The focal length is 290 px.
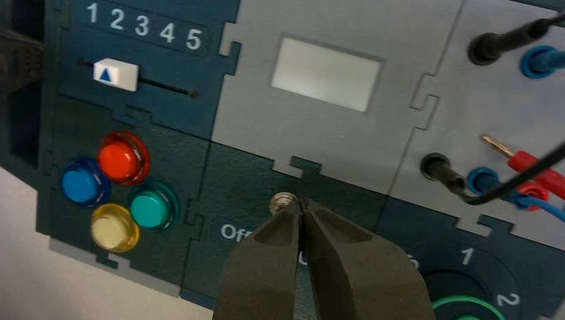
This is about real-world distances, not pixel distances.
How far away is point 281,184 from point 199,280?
85 mm

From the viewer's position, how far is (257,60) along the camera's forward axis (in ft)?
0.488

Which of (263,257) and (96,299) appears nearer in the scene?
(263,257)

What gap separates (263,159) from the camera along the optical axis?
16.0 centimetres

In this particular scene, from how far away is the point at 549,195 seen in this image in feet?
0.454

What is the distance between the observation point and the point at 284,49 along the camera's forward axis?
145mm

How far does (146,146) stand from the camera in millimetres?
170

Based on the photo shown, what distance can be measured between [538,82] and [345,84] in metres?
0.085

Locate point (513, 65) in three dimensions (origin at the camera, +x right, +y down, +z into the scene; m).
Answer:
(0.104, -0.043, 0.130)

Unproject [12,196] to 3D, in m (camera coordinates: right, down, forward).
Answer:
(-0.269, 0.036, 0.290)

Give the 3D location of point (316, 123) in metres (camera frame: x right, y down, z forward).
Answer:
(0.018, -0.019, 0.151)

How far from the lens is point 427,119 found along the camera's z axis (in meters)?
0.141

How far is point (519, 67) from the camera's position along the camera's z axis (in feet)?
0.424

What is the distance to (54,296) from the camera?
0.310m

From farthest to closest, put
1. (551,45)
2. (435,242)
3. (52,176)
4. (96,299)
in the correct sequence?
(96,299) > (52,176) > (435,242) > (551,45)

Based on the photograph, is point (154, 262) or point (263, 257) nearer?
point (263, 257)

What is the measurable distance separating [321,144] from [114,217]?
0.133 meters

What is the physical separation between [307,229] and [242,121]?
0.225 ft

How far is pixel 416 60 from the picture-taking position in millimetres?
136

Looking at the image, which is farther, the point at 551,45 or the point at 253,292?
the point at 551,45

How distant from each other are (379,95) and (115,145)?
5.74 inches

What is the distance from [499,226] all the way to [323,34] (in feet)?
0.429

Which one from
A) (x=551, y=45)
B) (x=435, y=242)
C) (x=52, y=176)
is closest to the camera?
(x=551, y=45)
